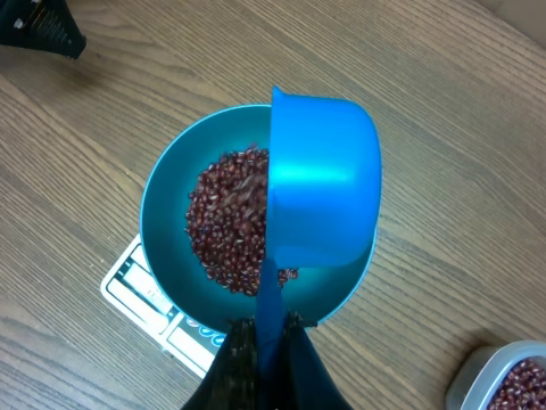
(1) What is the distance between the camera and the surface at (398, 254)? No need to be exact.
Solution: The depth is 0.36 meters.
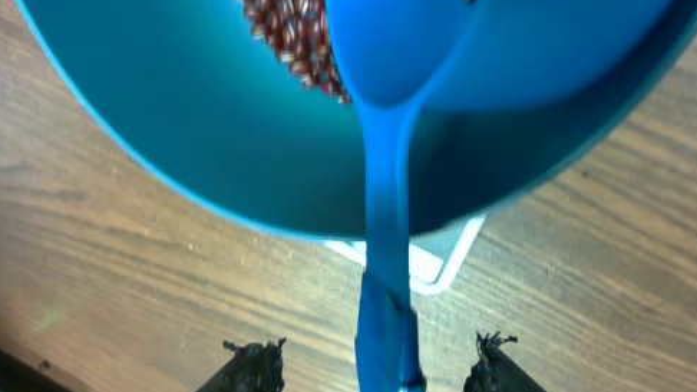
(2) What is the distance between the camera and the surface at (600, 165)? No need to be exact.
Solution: The depth is 0.18 meters.
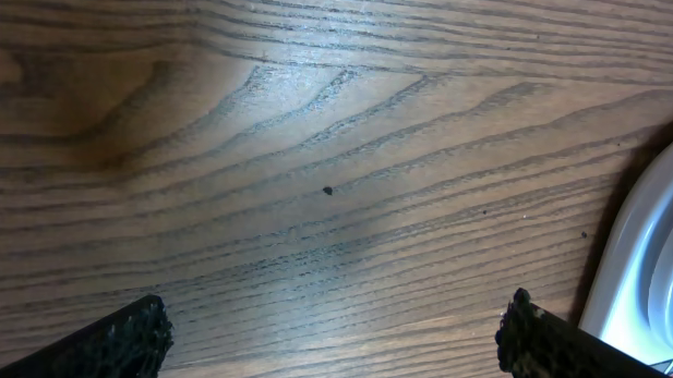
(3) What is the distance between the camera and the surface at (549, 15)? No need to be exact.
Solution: The depth is 0.15 meters.
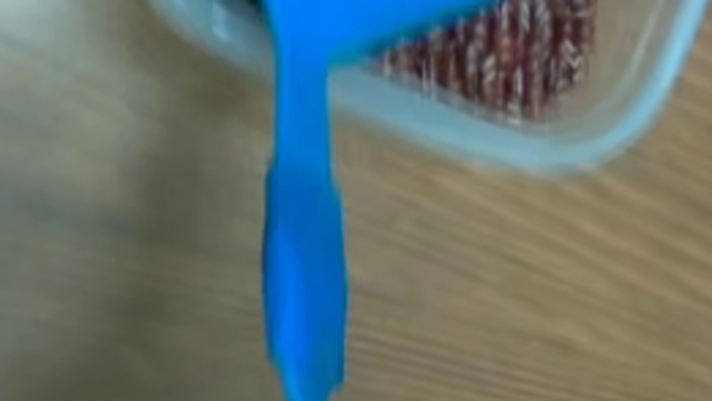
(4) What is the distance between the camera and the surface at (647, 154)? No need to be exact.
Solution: The depth is 0.34 meters.
